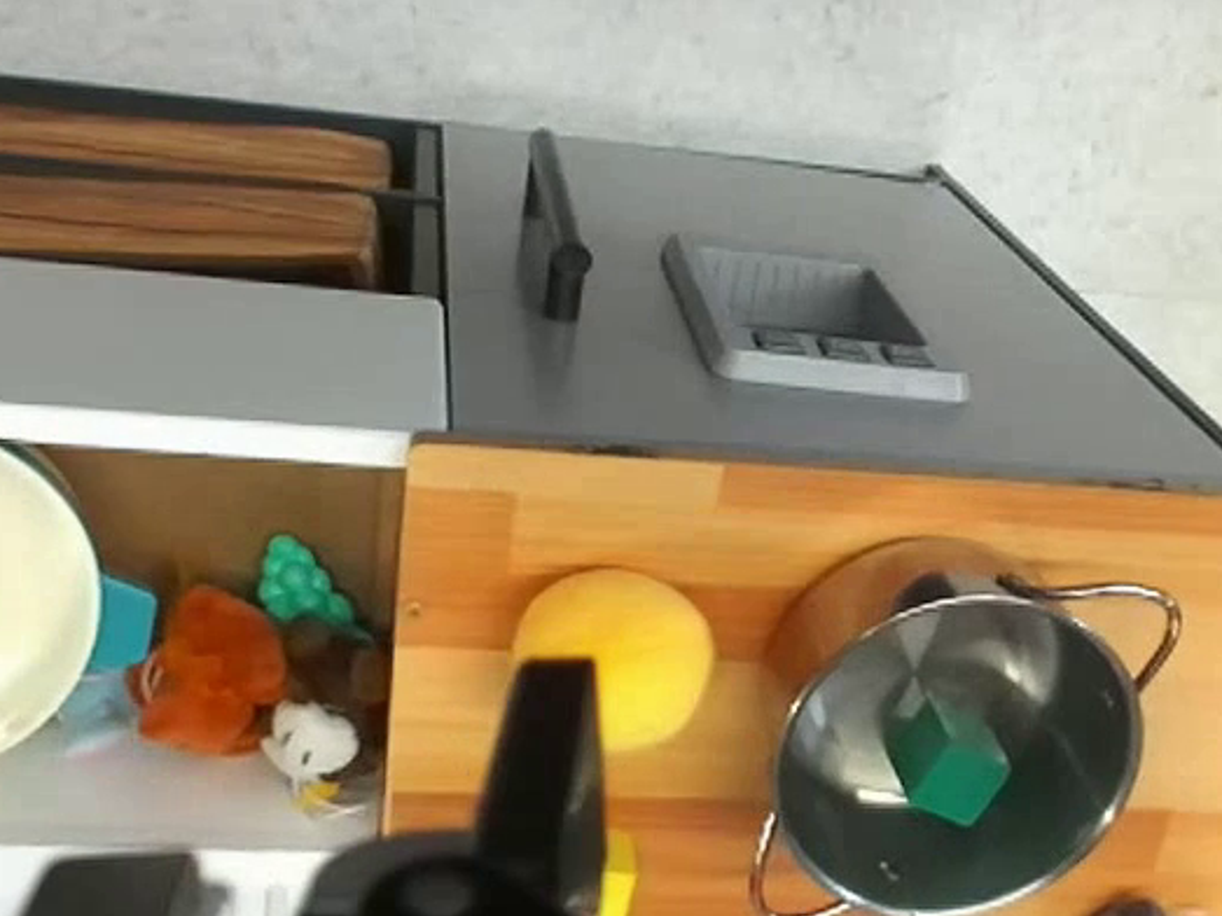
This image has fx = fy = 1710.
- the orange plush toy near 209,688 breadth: 4.8cm
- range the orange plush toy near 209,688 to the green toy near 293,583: 5.1cm
